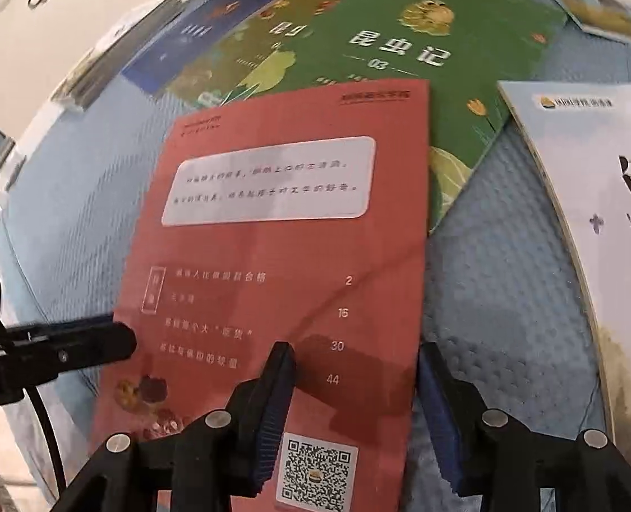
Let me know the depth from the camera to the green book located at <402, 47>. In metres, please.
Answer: Approximately 0.180 m.
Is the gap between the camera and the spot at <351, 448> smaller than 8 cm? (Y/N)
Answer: N
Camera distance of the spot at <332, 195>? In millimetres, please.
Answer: Its depth is about 152 mm.
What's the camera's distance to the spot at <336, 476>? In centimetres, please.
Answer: Somewhere near 10.9 cm.
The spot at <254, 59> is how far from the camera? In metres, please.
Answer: 0.233 m from the camera.
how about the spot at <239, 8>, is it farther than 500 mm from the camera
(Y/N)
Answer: N
